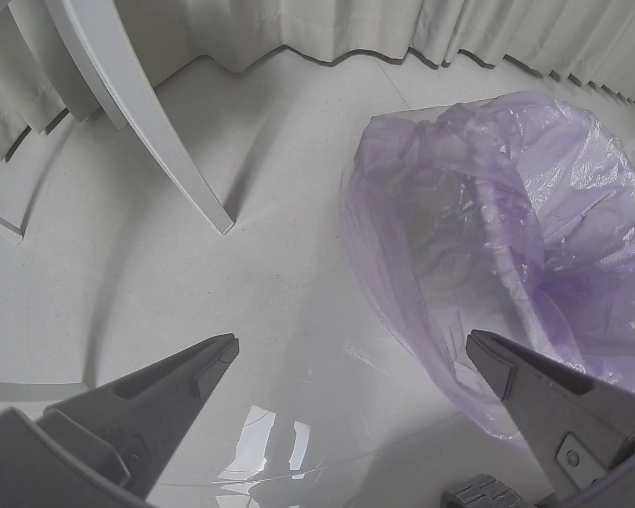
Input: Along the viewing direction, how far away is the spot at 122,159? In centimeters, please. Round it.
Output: The camera is 38 cm from the spot at 122,159.
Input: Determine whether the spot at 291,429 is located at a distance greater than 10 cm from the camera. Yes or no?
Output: Yes
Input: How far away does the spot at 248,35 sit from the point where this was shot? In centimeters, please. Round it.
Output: 38 cm.
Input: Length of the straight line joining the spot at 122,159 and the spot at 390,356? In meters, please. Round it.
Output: About 0.56 m apart.
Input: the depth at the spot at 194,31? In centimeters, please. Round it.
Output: 38 cm from the camera.
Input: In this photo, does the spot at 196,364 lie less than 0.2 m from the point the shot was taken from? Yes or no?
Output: Yes
